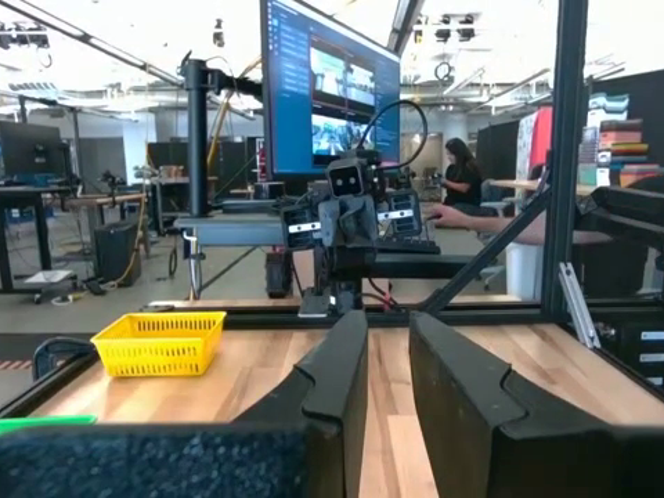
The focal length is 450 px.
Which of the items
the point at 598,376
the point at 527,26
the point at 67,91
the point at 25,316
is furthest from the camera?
the point at 67,91

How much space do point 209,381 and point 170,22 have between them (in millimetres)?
5030

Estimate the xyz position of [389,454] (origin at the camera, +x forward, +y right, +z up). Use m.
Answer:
(0.422, 0.055, -0.196)

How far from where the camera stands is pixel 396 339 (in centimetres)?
70.0

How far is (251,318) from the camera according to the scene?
2.553 ft

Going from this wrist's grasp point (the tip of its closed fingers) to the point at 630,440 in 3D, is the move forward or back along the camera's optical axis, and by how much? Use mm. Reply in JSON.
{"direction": "back", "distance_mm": 74}

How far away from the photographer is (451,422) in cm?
7.4

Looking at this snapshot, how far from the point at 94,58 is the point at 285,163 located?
4.830m

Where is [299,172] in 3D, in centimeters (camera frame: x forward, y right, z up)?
(107.0, -7.6, 18.2)

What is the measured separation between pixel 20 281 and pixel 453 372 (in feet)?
15.385

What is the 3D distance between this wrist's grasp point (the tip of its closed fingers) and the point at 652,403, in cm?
54.2

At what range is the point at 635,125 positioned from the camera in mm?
2506

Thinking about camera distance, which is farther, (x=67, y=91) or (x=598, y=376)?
(x=67, y=91)

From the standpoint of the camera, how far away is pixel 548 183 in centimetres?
73.6

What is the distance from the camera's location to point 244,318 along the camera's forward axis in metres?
0.779

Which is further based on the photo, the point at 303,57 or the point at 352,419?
the point at 303,57

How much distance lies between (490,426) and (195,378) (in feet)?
1.913

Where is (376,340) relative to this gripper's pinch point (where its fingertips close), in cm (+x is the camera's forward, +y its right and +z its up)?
(58.8, 5.6, -12.3)

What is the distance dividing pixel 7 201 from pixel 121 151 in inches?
61.62

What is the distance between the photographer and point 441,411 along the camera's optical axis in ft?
0.259

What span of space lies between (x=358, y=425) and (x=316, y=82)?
3.707ft

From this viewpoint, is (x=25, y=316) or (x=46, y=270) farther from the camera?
(x=46, y=270)

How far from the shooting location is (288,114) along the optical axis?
3.385 feet

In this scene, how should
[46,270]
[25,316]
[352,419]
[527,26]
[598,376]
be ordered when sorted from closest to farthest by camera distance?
[352,419] < [598,376] < [25,316] < [46,270] < [527,26]

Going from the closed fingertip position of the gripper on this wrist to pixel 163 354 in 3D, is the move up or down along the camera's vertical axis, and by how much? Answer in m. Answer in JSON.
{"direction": "down", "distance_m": 0.116}

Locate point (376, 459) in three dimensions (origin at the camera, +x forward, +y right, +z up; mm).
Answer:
(413, 42, -197)

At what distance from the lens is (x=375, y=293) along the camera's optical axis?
849mm
